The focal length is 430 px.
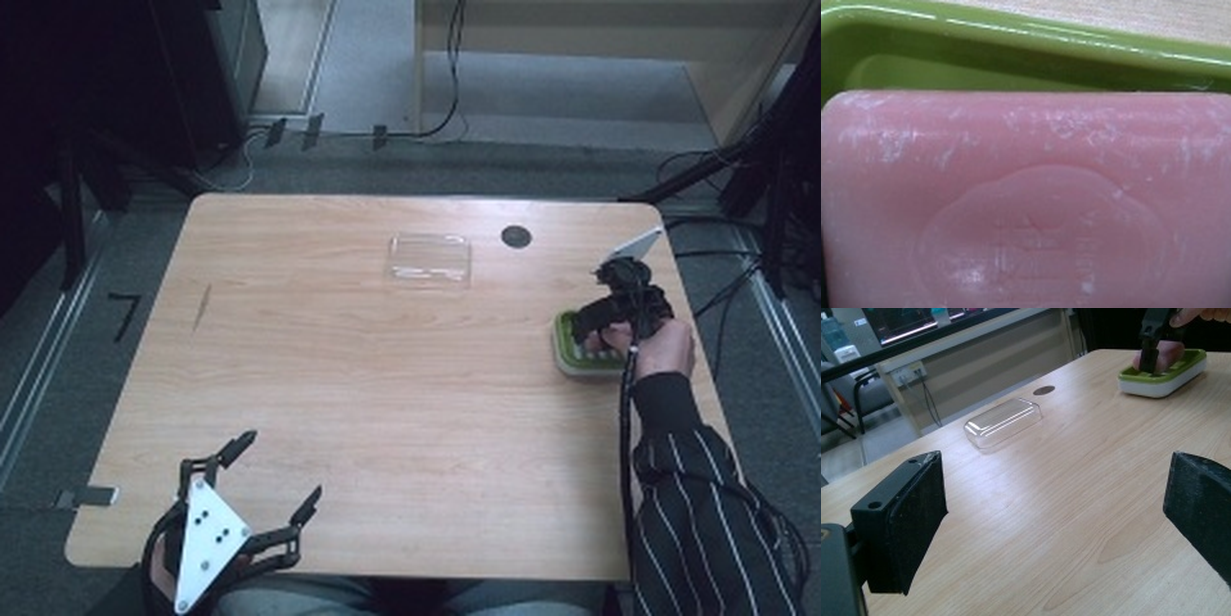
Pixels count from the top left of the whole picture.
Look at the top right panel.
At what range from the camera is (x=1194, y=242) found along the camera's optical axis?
0.072 meters

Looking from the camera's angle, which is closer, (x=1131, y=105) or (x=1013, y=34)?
(x=1131, y=105)

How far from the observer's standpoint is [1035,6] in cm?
13.2

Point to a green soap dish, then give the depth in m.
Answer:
[886,32], 0.098 m

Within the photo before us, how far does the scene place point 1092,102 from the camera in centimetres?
7.0

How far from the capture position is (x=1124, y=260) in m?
0.071

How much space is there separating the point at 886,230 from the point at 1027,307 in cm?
2.7

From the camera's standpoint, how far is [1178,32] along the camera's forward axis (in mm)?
135

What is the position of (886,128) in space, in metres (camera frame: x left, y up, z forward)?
(0.021, 0.004, 0.065)

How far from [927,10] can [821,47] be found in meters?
0.026

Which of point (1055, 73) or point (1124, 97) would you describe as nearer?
point (1124, 97)

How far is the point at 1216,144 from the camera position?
69 mm

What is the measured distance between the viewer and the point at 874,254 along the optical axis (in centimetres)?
6.8

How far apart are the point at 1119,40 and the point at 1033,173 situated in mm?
45

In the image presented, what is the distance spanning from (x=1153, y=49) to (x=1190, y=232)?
4.4 cm

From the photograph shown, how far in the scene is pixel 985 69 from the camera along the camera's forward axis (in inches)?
4.49

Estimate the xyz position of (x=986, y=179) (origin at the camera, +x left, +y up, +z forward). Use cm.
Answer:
(0.6, -0.4, 6.6)
